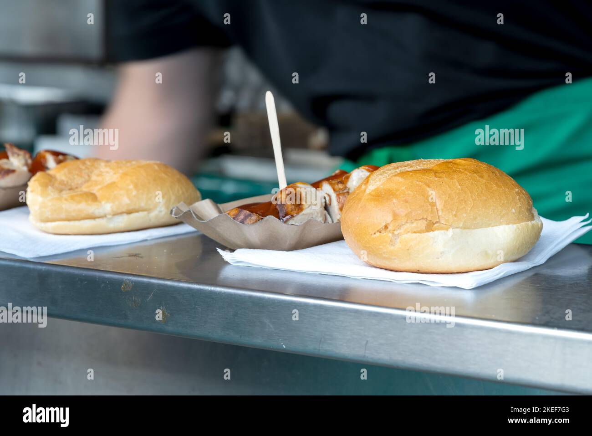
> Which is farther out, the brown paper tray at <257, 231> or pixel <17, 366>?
pixel <17, 366>
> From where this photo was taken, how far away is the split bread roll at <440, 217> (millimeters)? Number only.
568
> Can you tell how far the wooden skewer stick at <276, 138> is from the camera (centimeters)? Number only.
64.1
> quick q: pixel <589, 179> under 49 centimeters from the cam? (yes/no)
No
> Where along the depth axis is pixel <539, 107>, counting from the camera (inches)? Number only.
33.9
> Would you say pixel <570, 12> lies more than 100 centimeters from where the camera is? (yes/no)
No
